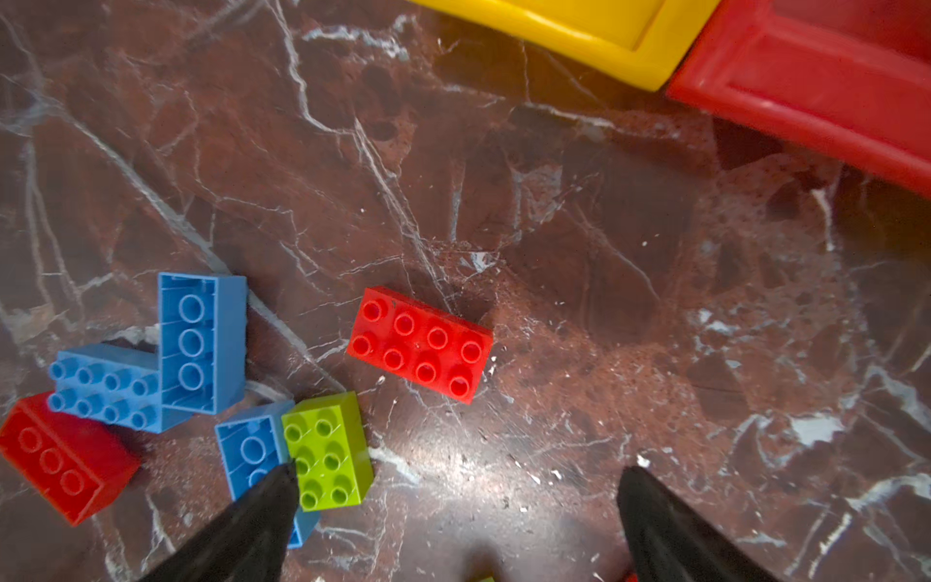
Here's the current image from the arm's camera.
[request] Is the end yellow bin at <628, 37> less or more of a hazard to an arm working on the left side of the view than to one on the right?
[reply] less
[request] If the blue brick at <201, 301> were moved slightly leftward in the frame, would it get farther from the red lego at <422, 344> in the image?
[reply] yes
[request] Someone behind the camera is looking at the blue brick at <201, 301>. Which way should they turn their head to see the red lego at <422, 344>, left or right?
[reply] right
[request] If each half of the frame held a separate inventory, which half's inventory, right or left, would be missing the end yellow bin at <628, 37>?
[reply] left
